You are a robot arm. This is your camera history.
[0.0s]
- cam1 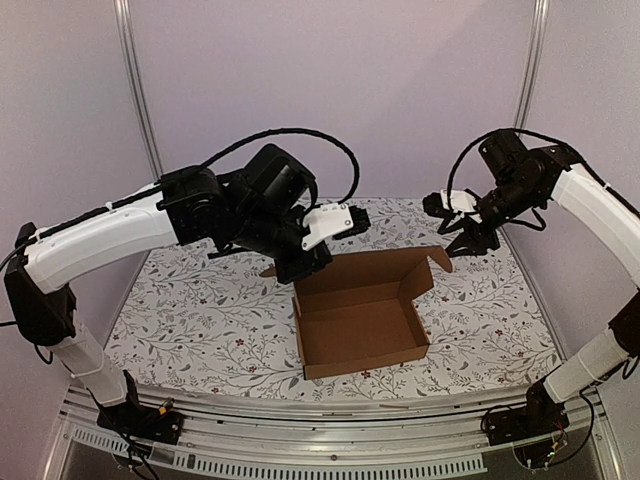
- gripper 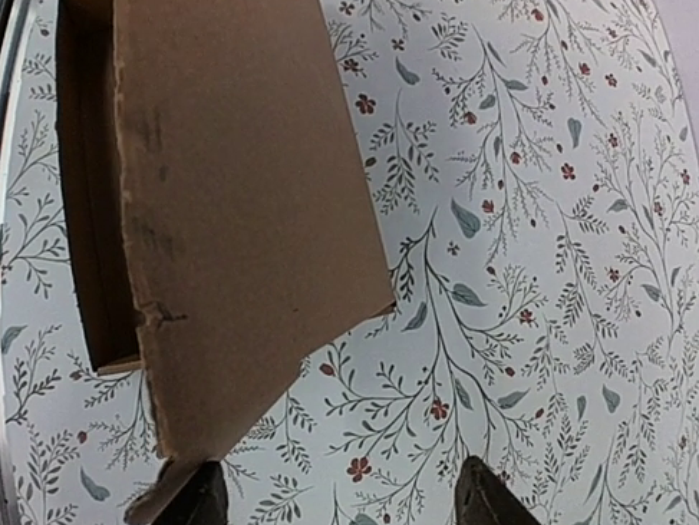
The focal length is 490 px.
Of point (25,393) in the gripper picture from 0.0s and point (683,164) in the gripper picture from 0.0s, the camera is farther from point (683,164) in the gripper picture from 0.0s.
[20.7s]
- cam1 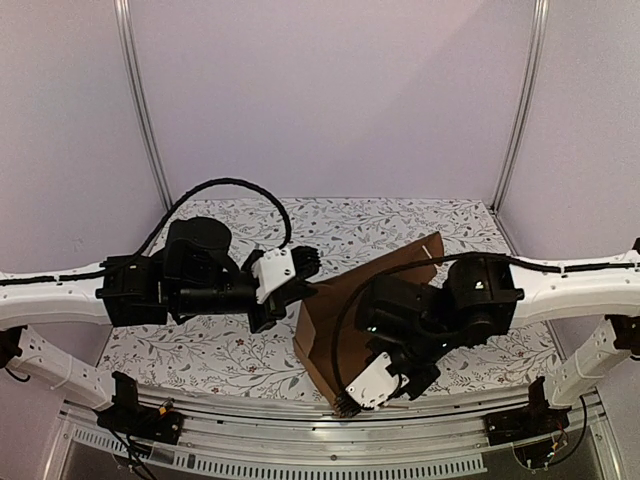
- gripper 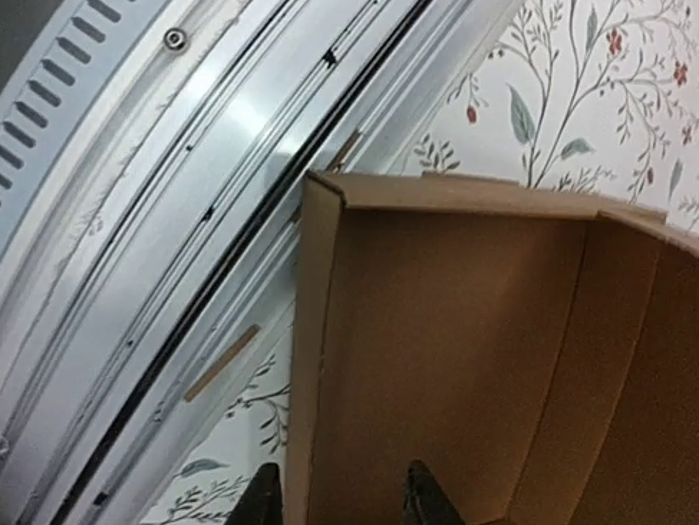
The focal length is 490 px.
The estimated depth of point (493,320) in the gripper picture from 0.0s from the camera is 0.380 m.
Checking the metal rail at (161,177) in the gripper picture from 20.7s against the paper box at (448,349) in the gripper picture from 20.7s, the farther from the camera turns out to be the paper box.
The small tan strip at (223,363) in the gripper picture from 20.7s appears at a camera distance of 0.234 m.
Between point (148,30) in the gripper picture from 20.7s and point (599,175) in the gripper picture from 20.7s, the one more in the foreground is point (148,30) in the gripper picture from 20.7s.
